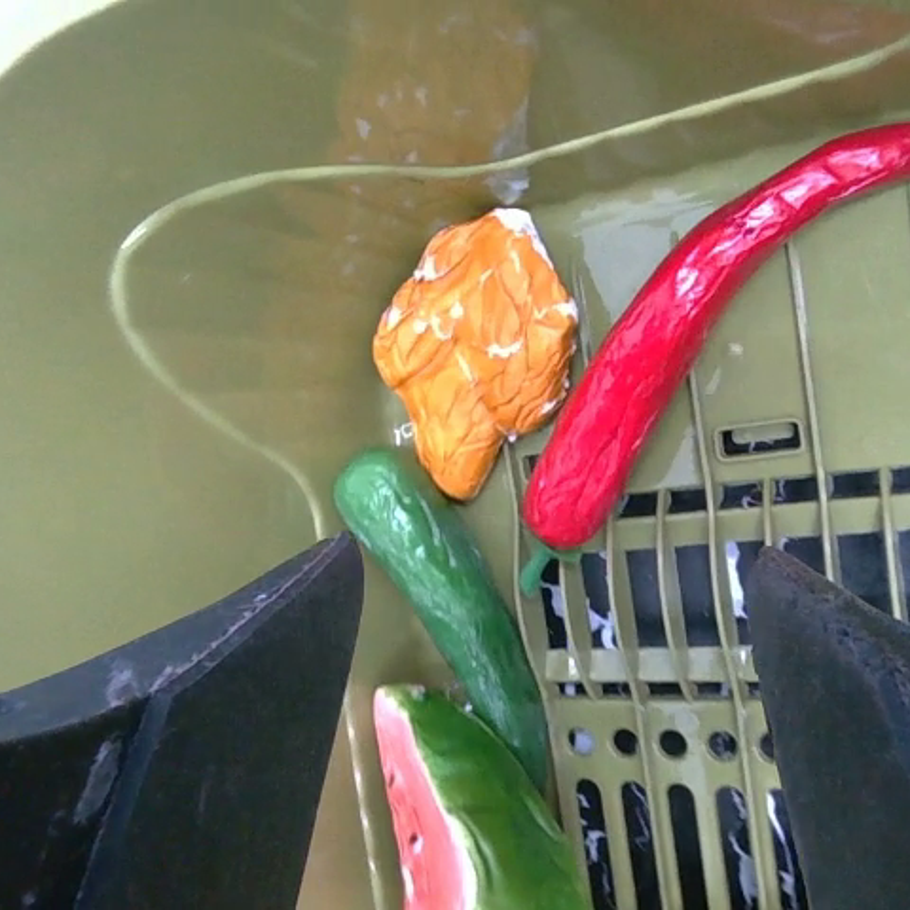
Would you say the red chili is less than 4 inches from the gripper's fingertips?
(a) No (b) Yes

b

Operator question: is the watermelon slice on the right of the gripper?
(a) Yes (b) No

b

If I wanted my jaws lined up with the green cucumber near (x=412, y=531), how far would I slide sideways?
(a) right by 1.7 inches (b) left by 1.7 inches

b

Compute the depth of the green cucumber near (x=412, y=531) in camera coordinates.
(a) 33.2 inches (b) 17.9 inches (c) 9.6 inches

c

